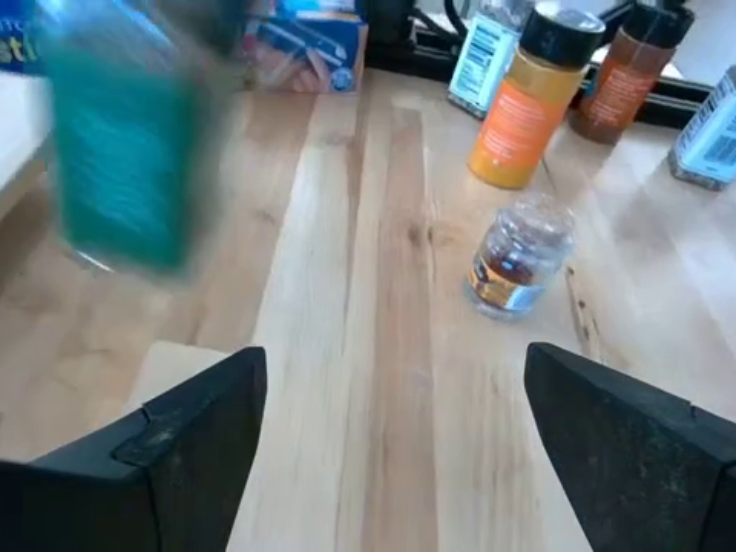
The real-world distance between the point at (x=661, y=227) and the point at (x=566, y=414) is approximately 331 mm.
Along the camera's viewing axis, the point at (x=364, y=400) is 223 mm out.
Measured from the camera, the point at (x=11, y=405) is 190 mm away.
